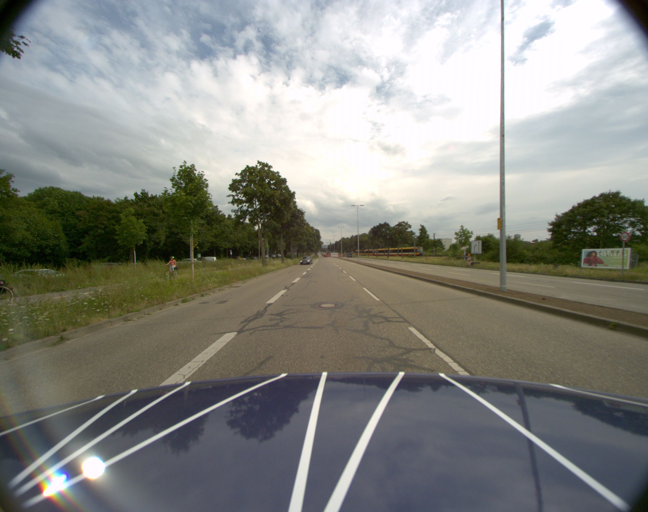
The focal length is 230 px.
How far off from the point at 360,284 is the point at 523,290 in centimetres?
778

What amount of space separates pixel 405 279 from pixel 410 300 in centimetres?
701

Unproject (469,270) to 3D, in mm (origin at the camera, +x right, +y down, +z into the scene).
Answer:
(16204, 1375, 25521)

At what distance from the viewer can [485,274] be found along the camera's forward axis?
812 inches

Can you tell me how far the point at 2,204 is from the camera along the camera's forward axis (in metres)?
18.0

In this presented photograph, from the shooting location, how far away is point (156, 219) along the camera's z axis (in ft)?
101

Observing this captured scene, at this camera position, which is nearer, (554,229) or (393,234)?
(554,229)

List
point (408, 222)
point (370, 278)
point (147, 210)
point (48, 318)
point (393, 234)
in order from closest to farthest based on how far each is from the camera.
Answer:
point (48, 318)
point (370, 278)
point (147, 210)
point (408, 222)
point (393, 234)

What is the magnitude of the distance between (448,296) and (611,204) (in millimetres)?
45861

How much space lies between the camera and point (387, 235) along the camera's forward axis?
6647cm

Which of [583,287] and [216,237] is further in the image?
[216,237]

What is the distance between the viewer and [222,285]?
1254 centimetres

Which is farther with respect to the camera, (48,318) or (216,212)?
(216,212)

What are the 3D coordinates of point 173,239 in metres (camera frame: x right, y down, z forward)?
(-28.11, -3.46, 42.15)

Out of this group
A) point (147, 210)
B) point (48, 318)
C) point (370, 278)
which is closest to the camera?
point (48, 318)

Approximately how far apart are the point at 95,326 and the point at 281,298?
526cm

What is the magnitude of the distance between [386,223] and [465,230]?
1393 inches

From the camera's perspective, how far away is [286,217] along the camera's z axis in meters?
27.3

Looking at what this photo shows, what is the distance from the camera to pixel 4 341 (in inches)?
164

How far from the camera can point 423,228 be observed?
42.5 metres

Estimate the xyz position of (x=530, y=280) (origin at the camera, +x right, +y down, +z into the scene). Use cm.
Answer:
(1433, 151, 1587)

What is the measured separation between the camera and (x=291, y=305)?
25.5 feet

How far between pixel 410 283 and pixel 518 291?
4728mm
